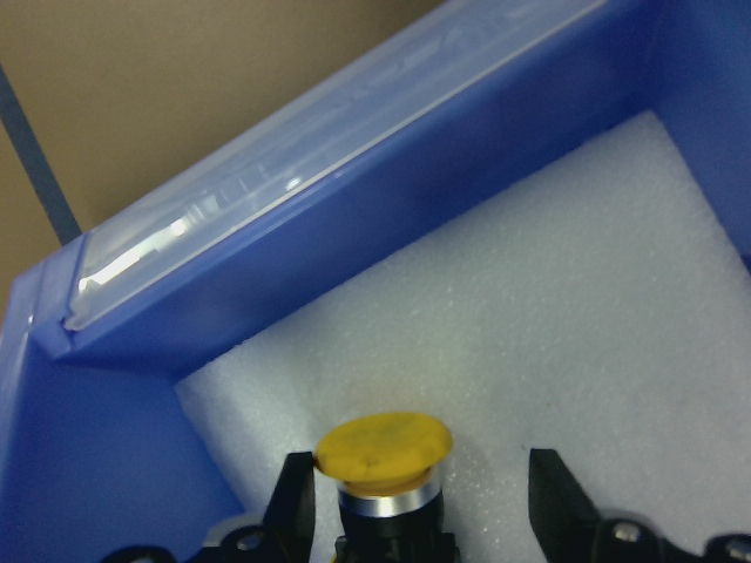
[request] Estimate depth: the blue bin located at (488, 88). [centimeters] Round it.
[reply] 14 centimeters
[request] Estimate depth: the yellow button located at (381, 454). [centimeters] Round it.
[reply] 15 centimeters
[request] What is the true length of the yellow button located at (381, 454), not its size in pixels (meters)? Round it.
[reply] 0.04 meters
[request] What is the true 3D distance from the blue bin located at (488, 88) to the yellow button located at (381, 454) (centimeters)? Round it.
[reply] 10 centimeters
